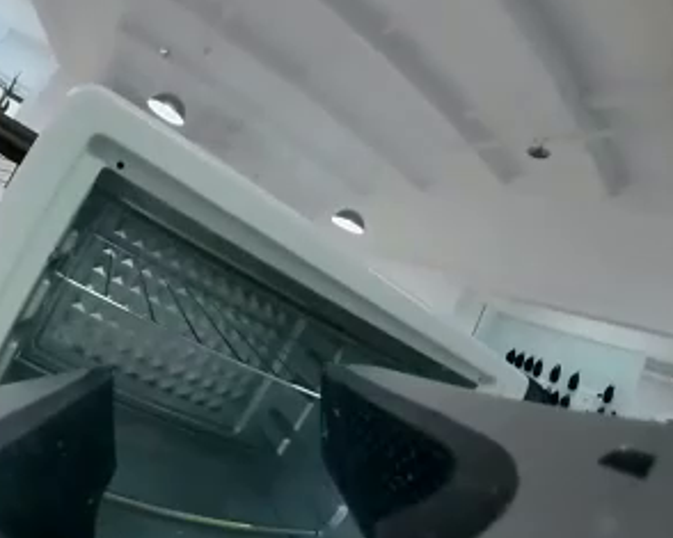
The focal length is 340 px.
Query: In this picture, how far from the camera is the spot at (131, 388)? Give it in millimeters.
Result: 361 millimeters from the camera.
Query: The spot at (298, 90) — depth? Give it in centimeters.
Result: I'd estimate 401.6 centimeters.
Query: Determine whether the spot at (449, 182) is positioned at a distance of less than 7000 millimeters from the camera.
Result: Yes
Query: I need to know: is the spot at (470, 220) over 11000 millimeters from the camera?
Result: No
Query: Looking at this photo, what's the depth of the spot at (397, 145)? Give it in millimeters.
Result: Its depth is about 4605 millimeters.
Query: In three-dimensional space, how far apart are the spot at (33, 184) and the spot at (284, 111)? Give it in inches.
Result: The distance is about 191.9 inches.
